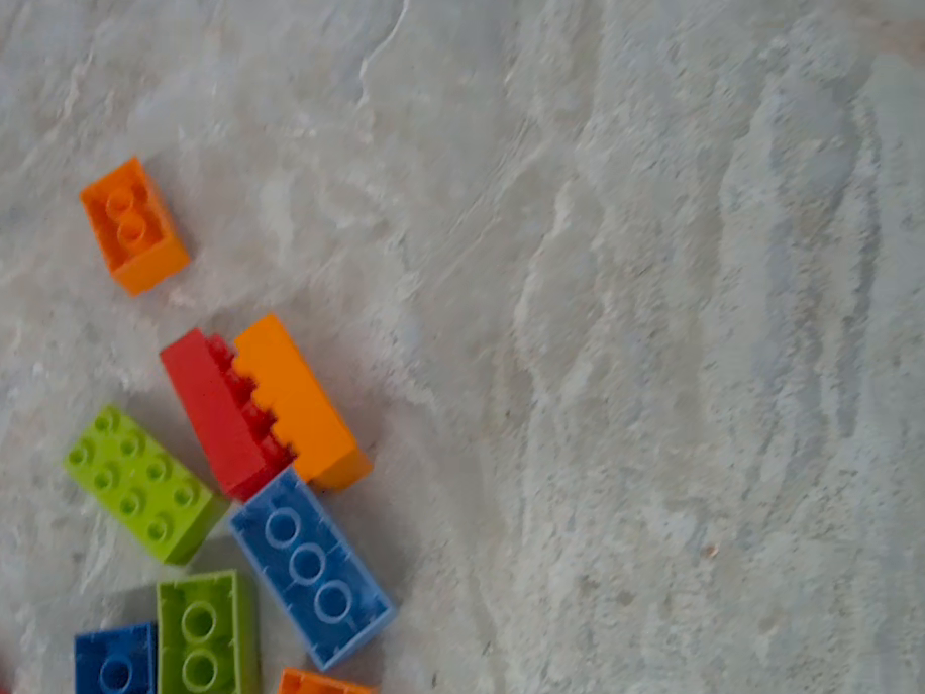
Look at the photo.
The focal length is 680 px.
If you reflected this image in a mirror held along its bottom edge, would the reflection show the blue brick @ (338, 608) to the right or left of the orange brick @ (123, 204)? right
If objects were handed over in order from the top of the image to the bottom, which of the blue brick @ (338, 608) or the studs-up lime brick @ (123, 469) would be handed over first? the studs-up lime brick
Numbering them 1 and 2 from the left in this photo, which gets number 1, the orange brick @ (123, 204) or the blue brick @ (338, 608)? the orange brick
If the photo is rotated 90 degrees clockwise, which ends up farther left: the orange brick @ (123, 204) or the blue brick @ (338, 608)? the blue brick
